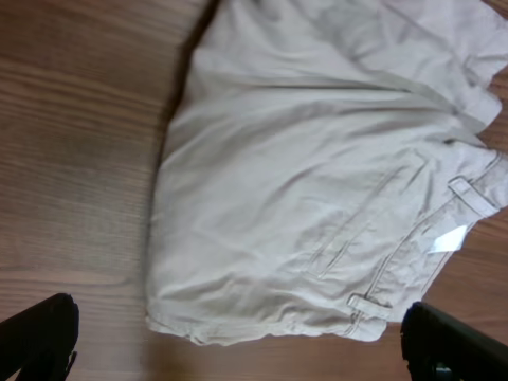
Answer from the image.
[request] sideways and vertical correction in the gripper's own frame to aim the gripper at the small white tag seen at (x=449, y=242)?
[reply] 21.1 centimeters to the right; 12.8 centimeters down
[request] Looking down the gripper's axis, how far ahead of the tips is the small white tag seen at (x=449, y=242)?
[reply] 21.9 centimeters
